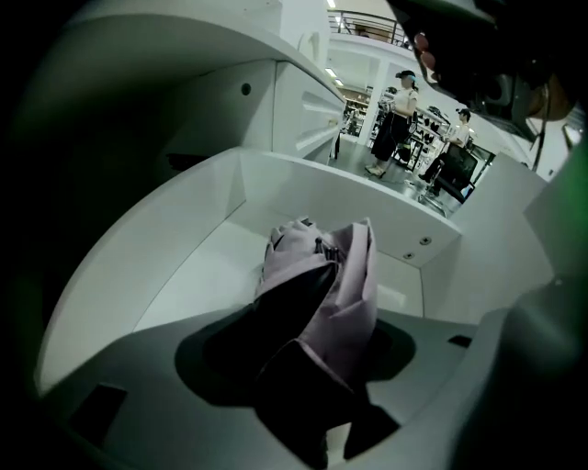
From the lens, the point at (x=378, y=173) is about 68.6 inches away.
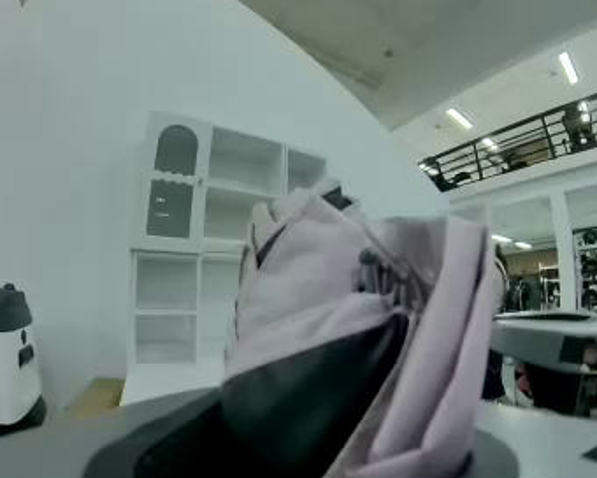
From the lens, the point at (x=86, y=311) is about 39.1 inches away.
